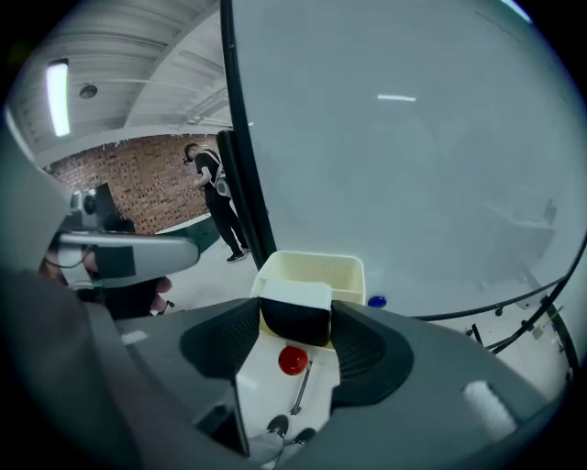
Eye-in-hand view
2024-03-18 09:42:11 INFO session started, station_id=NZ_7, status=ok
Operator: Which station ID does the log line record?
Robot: NZ_7
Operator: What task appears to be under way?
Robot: Handling a block near a bin
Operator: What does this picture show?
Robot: A fisheye view from a gripper above a white surface, with its jaws near a pale block, a cream bin and a red round object, while a person stands by a brick wall in the background.
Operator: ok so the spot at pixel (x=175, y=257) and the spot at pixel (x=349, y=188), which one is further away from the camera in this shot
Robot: The spot at pixel (x=349, y=188)
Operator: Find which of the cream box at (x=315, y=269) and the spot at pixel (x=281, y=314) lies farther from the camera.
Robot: The cream box at (x=315, y=269)
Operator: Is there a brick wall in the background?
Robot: Yes, there is
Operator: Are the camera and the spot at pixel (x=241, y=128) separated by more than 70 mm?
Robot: Yep
